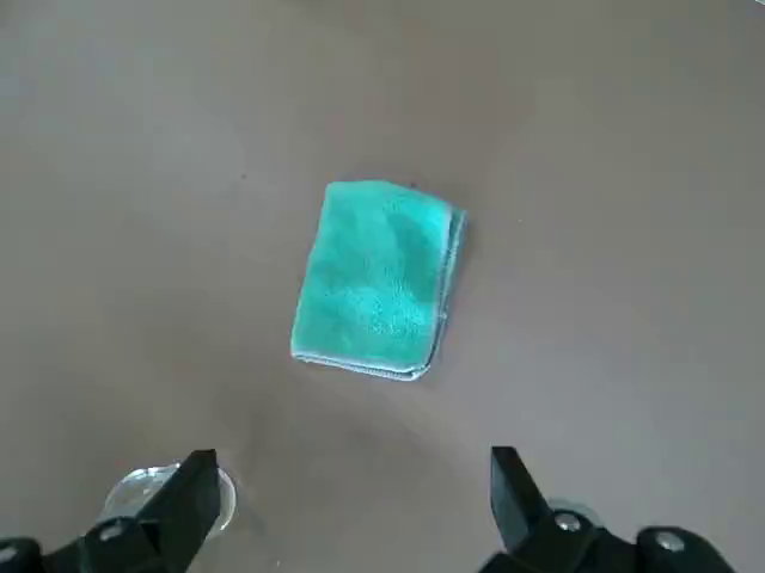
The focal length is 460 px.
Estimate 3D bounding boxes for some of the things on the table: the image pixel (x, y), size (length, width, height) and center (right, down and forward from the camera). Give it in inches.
1. teal folded cloth: [373, 300]; [5.7, 4.5, 0.9]; [-0.1, -0.3, 14.2] in

